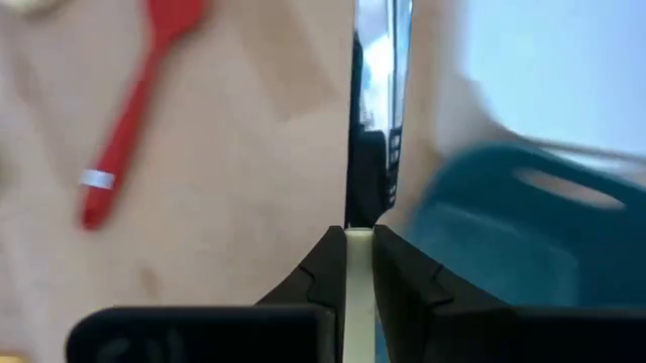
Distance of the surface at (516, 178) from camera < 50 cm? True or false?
true
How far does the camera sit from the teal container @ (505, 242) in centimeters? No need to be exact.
21 cm
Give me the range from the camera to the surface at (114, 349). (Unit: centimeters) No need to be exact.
4 cm
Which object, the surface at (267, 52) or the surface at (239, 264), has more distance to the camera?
the surface at (267, 52)
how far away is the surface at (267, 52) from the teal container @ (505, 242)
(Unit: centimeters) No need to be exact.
21 cm
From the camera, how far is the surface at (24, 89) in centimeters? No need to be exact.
22 cm
